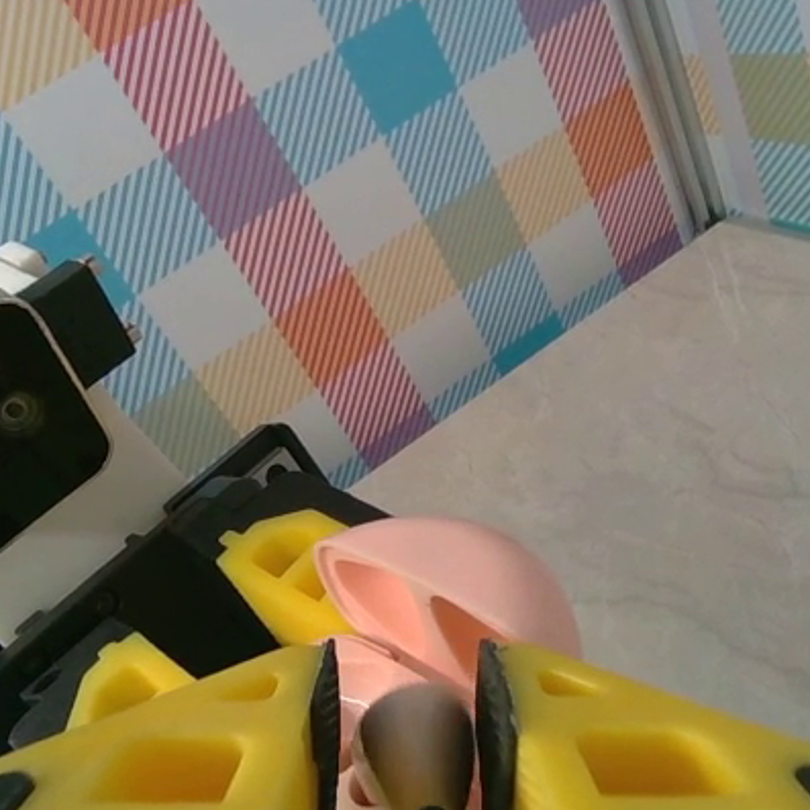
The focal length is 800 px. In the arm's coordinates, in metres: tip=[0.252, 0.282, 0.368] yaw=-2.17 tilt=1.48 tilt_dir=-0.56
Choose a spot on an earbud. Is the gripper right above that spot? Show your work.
Earbud: at (421, 762)
Where the gripper would land: (423, 709)
Offset right in the image ≈ 0.000 m
Offset up in the image ≈ -0.006 m
Image right, in the arm's axes = (cos(yaw), sin(yaw)) = (cos(-2.17), sin(-2.17)) = (-0.564, -0.826)
Image up, in the arm's axes = (-sin(yaw), cos(yaw)) = (0.826, -0.564)
Move = offset right * image right + offset up * image up = 0.000 * (-0.564, -0.826) + (-0.006) * (0.826, -0.564) = (-0.005, 0.003) m
Target = tip + move = (0.252, 0.282) + (-0.005, 0.003) = (0.247, 0.285) m
Length of the move = sqrt((-0.005)^2 + 0.003^2) = 0.006 m
Lined up (within 0.02 m)? 0.006 < 0.02, so yes
